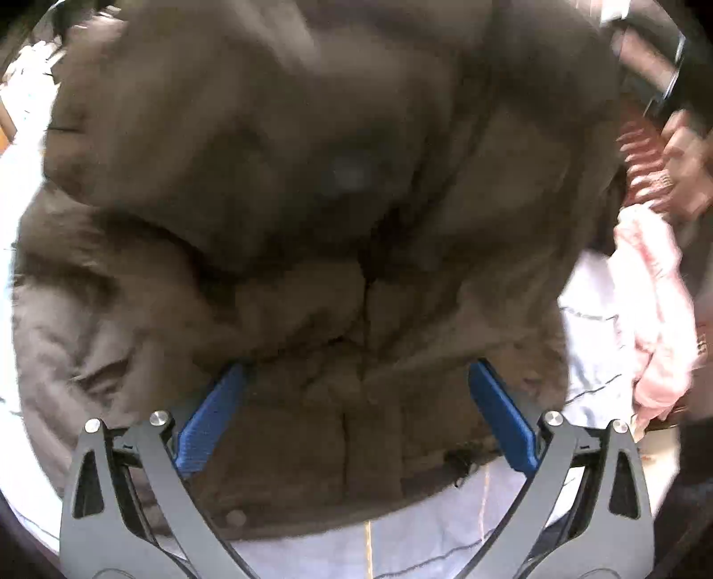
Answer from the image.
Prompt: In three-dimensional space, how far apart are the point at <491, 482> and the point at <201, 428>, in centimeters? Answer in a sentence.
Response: The Euclidean distance from the point at <491, 482> to the point at <201, 428> measures 34.4 cm.

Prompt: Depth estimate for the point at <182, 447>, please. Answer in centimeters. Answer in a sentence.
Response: Relative to the camera, the point at <182, 447> sits at a depth of 5.6 cm.

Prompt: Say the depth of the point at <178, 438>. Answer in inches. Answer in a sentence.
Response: In this image, the depth of the point at <178, 438> is roughly 2.3 in.

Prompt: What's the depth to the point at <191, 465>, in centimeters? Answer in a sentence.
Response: The z-distance from the camera to the point at <191, 465> is 5.7 cm.

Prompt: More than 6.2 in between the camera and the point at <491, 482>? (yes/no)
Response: Yes

